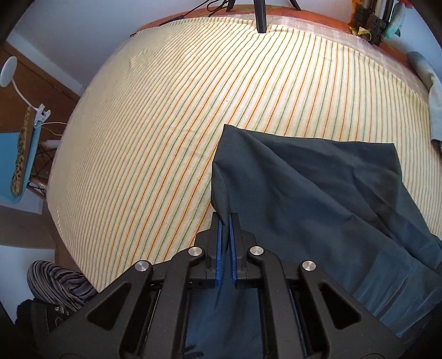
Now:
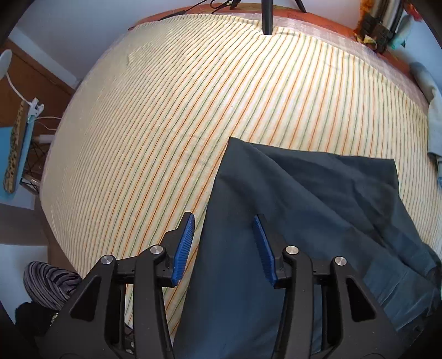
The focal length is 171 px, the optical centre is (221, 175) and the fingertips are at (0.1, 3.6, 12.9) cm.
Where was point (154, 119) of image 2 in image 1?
[153, 117]
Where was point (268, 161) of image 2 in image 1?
[263, 148]
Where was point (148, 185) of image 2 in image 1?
[147, 180]
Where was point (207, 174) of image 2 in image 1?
[203, 166]
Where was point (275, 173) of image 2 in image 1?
[270, 160]
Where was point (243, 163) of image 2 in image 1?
[236, 150]
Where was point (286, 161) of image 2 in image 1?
[281, 148]
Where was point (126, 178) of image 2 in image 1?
[127, 175]
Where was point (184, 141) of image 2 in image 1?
[181, 136]
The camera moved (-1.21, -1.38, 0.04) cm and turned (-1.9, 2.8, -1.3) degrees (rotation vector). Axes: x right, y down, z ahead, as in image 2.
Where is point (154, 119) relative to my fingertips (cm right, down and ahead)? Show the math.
Same point in image 1: (153, 117)
Lens distortion: too large to triangulate
Depth by eye ~ 19.5 cm
Right of the camera ~ -8.4 cm
Down from the camera ~ -7.1 cm
Offset = (right, down, depth) - fingertips = (-8.4, -7.1, 19.5) - (0.1, 3.6, 12.9) = (-8.5, -10.7, 6.6) cm
Would the fingertips close on that exact spot? no
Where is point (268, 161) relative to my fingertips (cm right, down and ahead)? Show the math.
Same point in image 1: (263, 148)
Lens distortion: small
Corrected for the turn = (263, 148) rotated by (1.9, -2.8, 1.3) degrees = (255, 143)
Parallax in y = 143 - 161 = -18 px
Pixels from centre = 143 - 175 = -32 px
Depth = (focal length * move down - pixels from centre * move ahead) / parallax = (171 * (-1.38) - (-32) * 0.04) / (-18) = (-235.98 - (-1.28)) / (-18) = -234.7 / (-18) = 13.0 cm
Right of the camera = (x - centre x) * depth / focal length = (268 - 221) * 13.0 / 171 = 3.6 cm
Down from the camera = (y - centre y) * depth / focal length = (161 - 175) * 13.0 / 171 = -1.1 cm
Offset = (right, down, depth) - fingertips = (3.6, -1.1, 13.0) - (0.1, 3.6, 12.9) = (3.5, -4.7, 0.1) cm
Would the fingertips close on that exact spot? no
